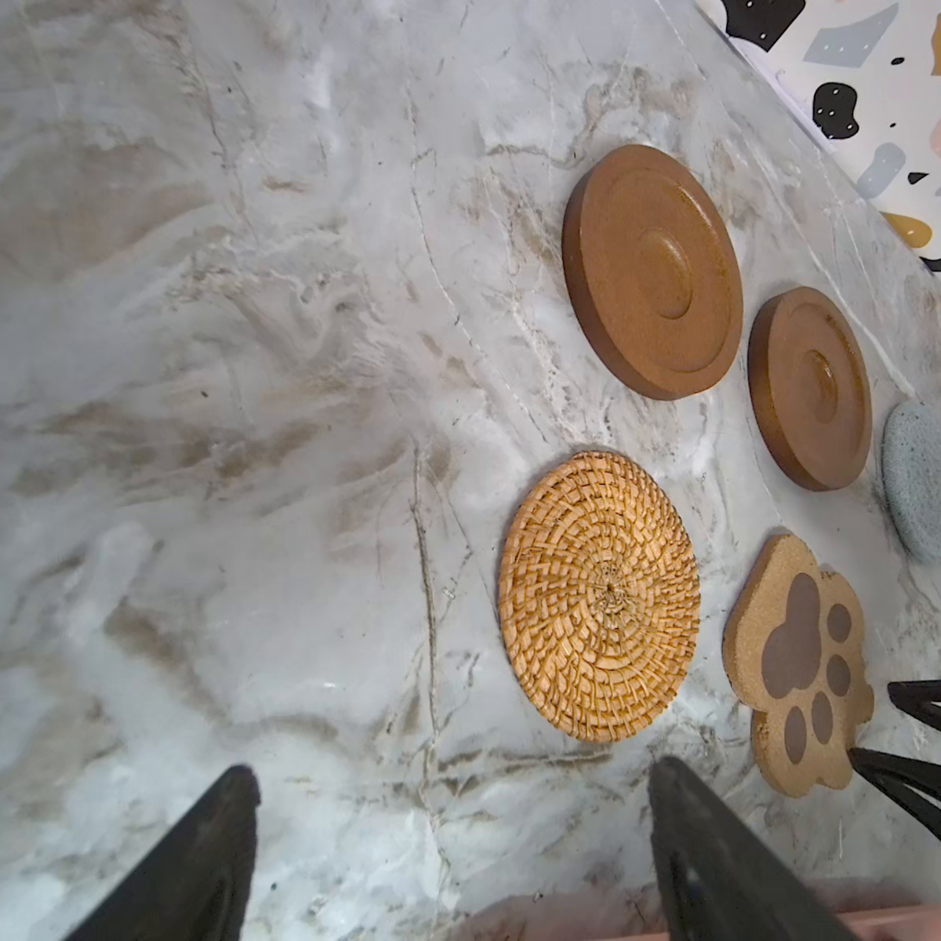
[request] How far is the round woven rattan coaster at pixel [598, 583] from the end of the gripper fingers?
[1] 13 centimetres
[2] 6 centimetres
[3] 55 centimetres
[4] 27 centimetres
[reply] 1
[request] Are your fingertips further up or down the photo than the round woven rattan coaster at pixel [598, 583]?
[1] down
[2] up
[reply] 1
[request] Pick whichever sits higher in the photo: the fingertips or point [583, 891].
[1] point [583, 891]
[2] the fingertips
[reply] 2
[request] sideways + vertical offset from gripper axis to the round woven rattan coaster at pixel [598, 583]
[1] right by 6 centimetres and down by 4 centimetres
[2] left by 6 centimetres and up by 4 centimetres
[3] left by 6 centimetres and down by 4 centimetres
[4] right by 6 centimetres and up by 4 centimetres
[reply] 1
